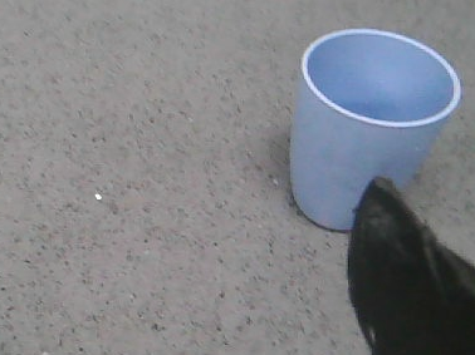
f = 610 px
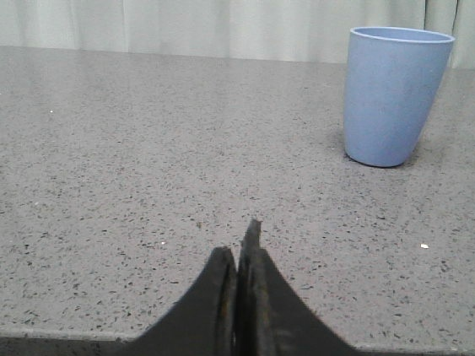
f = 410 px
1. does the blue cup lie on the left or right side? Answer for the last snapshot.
right
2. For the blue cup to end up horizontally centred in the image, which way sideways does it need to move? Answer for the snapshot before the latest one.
left
